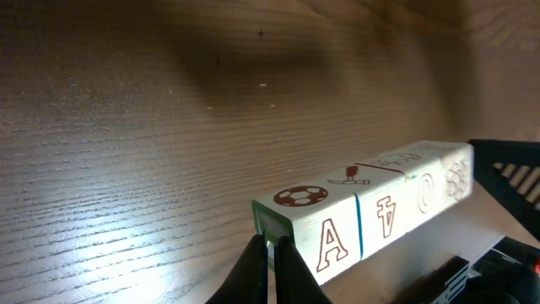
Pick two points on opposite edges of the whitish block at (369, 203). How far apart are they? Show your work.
Actual size ≈ 4.0 cm
Edges: (355, 162), (384, 246)
Size in the image = √((384 - 355)² + (246 - 162)²) = 89 px
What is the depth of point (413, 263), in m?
0.422
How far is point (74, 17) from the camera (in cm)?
13.3
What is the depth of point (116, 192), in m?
0.161
